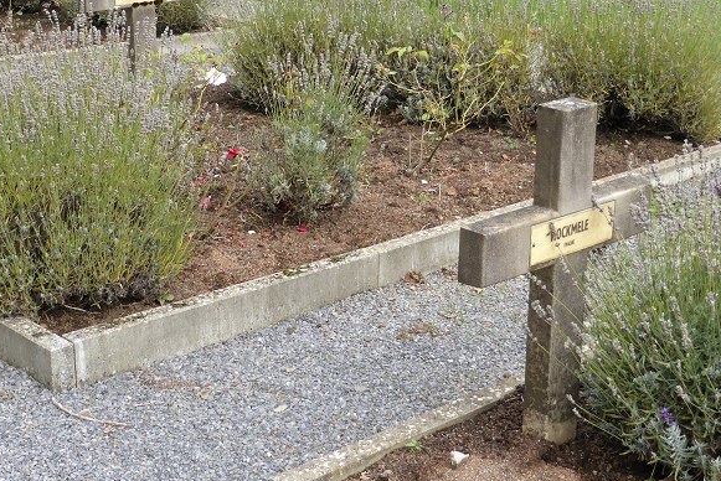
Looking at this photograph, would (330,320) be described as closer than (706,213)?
No

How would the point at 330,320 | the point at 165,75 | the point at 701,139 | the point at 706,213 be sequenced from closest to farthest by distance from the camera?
the point at 706,213, the point at 330,320, the point at 165,75, the point at 701,139

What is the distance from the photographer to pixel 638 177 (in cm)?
386

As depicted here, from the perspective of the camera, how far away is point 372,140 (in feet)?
23.0

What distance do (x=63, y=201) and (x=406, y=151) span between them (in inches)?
98.4

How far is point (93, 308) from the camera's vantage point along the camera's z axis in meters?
4.86

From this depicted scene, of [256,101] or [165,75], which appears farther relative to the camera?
[256,101]

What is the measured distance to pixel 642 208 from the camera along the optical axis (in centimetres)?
375

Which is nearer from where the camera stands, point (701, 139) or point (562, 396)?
point (562, 396)

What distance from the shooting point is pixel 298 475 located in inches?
143

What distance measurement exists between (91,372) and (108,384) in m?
0.07

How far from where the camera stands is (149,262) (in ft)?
15.9

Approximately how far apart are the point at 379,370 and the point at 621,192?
4.25 ft

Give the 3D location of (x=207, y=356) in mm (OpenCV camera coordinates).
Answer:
(-565, 429, 4745)

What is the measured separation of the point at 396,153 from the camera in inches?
269

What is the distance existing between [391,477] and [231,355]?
1.25m

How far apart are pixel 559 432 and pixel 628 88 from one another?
3.63m

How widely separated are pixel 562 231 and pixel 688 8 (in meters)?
4.18

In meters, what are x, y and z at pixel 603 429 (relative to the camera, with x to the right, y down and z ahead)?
(0.69, 0.53, 3.61)

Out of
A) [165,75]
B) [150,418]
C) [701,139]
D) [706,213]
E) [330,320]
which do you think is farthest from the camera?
[701,139]

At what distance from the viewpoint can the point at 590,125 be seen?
3.53 m

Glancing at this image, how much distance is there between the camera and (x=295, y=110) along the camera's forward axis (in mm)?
6255

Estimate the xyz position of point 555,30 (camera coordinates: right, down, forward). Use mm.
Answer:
(1098, -1186, 7223)
